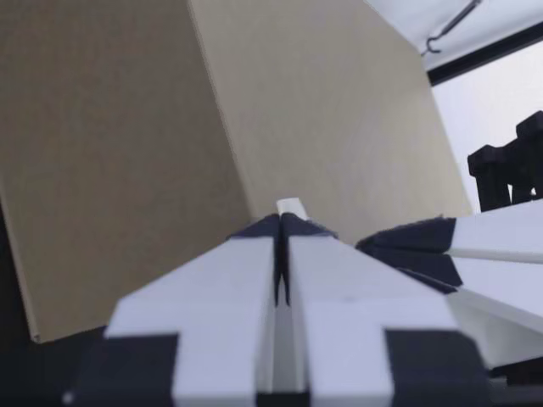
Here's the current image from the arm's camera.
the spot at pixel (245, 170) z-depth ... 0.190 m.
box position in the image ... (127, 153)
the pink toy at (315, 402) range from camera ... No pink toy in view.
